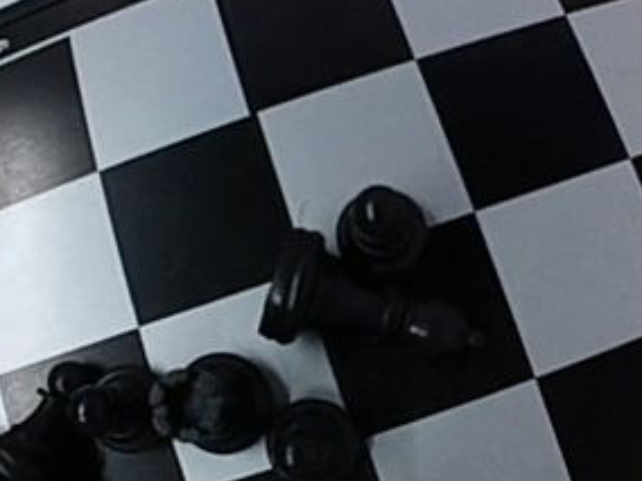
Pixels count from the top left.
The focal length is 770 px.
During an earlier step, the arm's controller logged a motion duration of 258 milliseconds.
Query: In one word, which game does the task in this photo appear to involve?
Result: Chess
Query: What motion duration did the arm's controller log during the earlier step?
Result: The controller logged a motion duration of 258 milliseconds.
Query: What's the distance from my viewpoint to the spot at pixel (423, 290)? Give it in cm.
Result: About 13.4 cm from the camera.
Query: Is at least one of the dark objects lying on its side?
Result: Yes, at least one dark object is lying on its side.
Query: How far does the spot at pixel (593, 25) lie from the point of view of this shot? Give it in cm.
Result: That's 14.1 cm.
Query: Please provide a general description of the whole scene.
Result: The photo shows a chessboard with alternating black and pale squares, viewed from above at an angle. Several black chess pieces are gathered in the lower left and centre, and one near the centre has toppled over. The squares in the upper part and along the right side are mostly empty.
